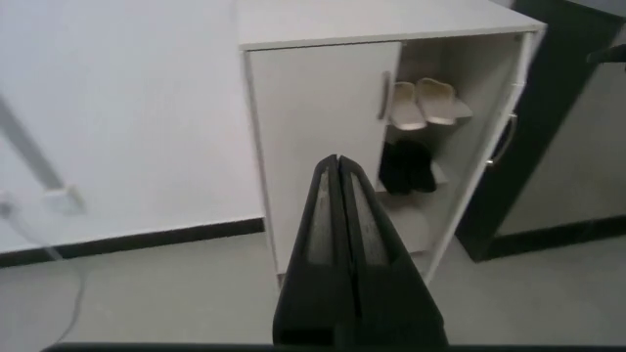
depth to pixel column 181, row 331: 80.6 cm
deeper object, pixel column 51, row 277 vs pixel column 187, row 94: pixel column 51, row 277
pixel column 354, row 58 camera depth: 44.1 cm
pixel column 354, row 58 ↔ pixel column 181, row 331 distance: 76.3 cm
pixel column 51, row 277 distance from pixel column 458, row 303: 113.8 cm
